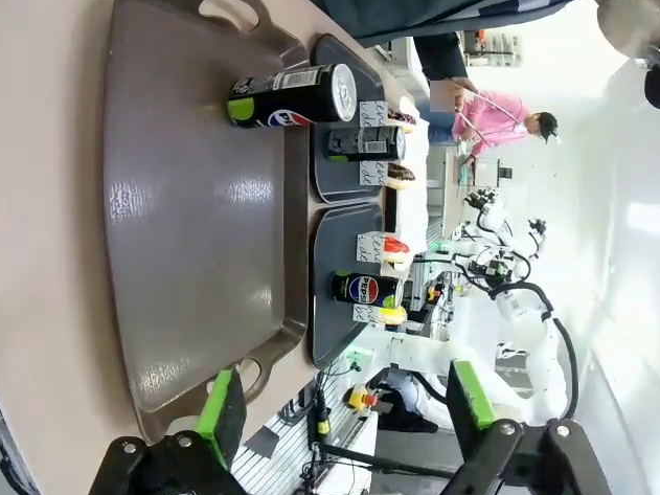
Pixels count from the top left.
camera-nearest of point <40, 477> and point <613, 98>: Point <40, 477>.
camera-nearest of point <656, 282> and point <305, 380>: Point <305, 380>.
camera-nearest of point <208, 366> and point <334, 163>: Point <208, 366>.
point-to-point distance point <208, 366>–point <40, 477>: 205 millimeters.
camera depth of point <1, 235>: 167 millimeters.
